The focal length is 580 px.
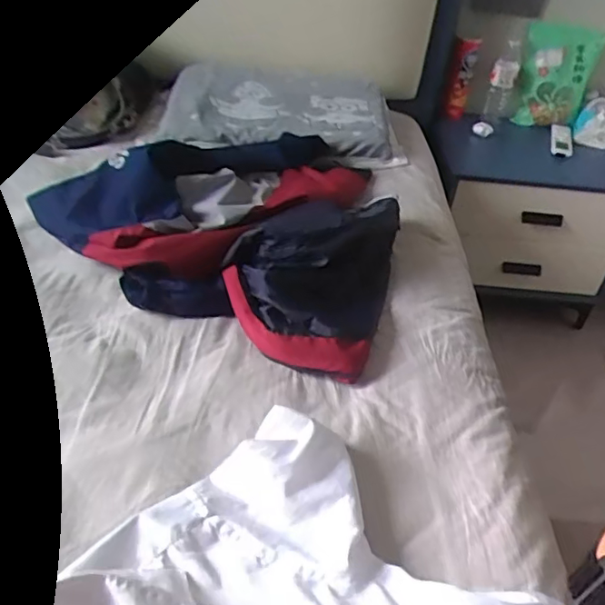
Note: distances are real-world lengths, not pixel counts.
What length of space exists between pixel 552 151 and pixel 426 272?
2.404 feet

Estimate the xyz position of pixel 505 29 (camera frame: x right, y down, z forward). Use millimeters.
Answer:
(551, -741, 1583)

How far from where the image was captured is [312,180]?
1.06m

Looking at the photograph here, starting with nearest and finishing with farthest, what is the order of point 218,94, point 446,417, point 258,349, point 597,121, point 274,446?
point 274,446
point 446,417
point 258,349
point 218,94
point 597,121

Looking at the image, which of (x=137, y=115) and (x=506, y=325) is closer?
(x=137, y=115)

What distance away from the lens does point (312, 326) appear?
776 millimetres

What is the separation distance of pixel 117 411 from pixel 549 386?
4.156ft

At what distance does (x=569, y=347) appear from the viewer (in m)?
1.60

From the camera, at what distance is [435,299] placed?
910mm

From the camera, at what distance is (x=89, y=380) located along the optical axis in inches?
29.24

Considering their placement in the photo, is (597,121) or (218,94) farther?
(597,121)

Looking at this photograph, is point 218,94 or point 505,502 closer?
point 505,502

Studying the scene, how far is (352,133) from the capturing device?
1257mm

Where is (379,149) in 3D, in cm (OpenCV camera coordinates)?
(16.6, -33.0, 125.9)

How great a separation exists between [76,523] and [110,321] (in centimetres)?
31.7

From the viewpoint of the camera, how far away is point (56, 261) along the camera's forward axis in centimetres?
91.2

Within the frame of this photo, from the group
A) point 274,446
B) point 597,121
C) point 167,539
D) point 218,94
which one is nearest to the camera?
point 167,539

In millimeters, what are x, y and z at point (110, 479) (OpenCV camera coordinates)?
(-203, 187, 617)

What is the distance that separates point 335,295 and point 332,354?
13.2 cm

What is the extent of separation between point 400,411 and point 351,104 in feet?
2.79

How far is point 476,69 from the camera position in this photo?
158.1 centimetres

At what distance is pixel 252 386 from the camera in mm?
757

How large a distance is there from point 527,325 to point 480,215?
377mm
